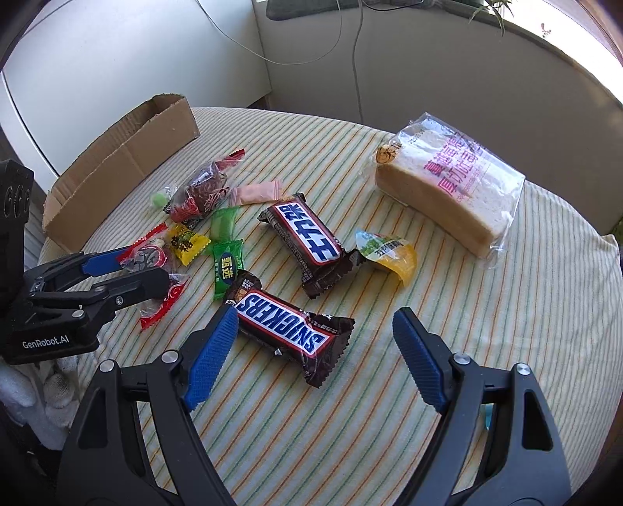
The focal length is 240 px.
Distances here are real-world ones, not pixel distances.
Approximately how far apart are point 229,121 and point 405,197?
0.26 m

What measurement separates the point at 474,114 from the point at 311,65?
1.377 feet

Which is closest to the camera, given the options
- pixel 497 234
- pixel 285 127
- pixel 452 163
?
pixel 497 234

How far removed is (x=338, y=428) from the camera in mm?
101

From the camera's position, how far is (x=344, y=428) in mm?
101

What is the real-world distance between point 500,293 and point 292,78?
698 mm

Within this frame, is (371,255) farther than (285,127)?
No

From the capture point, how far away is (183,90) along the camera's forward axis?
402mm

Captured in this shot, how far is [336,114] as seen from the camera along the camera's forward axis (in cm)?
58.9

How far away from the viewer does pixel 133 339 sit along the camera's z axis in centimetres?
13.6

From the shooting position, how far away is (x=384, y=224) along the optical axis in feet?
0.56

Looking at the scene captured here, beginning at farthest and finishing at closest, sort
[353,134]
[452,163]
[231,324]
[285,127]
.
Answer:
[285,127] → [353,134] → [452,163] → [231,324]

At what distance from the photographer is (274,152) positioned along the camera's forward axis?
232mm

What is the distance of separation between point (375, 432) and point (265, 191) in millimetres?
192

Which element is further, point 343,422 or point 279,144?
point 279,144

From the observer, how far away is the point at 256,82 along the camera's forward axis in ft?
1.89

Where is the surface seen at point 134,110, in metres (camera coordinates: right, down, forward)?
(-0.318, -0.241, 0.286)

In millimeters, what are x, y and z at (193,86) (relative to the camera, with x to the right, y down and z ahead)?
(-282, -376, 419)

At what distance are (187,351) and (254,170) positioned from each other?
186 millimetres

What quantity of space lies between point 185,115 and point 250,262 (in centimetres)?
23.4

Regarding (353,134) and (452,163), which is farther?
(353,134)

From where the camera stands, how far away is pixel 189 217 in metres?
0.18

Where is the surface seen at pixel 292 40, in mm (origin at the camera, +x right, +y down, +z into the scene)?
(-56, -540, 454)
